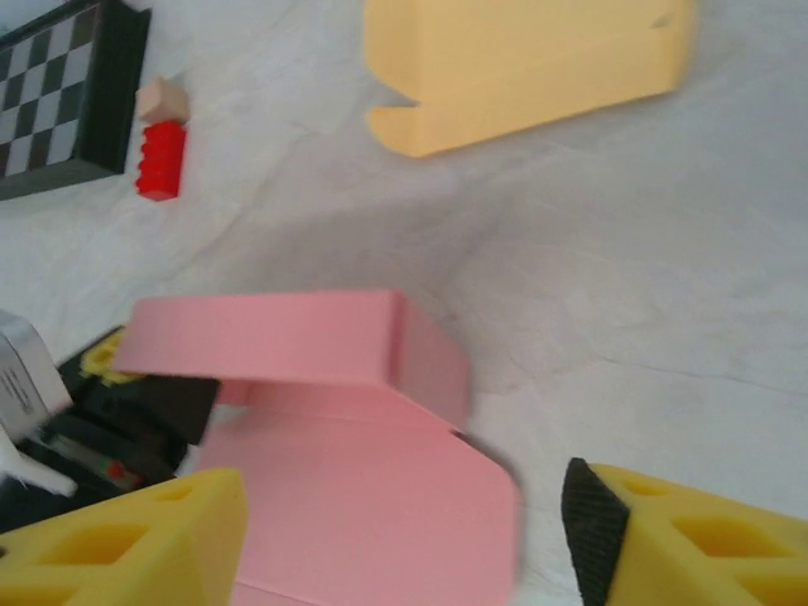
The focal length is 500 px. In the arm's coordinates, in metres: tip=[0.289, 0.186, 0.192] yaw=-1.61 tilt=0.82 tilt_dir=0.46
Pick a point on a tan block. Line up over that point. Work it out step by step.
Tan block: pixel (160, 100)
Going straight down, the gripper lands at: (570, 448)
Gap right in the picture: about -0.304 m
Gap up in the picture: about 0.283 m
Picture right, in the arm's axes = (cos(yaw), sin(yaw)) = (cos(-1.61), sin(-1.61)) = (-0.039, -0.999)
Picture up, in the arm's axes = (-sin(yaw), cos(yaw)) = (0.999, -0.039)
Move = gap right * picture right + gap up * picture up = -0.304 * (-0.039, -0.999) + 0.283 * (0.999, -0.039) = (0.295, 0.293) m
Goal = tip + move = (0.289, 0.186) + (0.295, 0.293) = (0.584, 0.479) m
Distance to move = sqrt(0.295^2 + 0.293^2) = 0.416 m
Lined up before moving (within 0.02 m)? 0.416 >= 0.02, so no
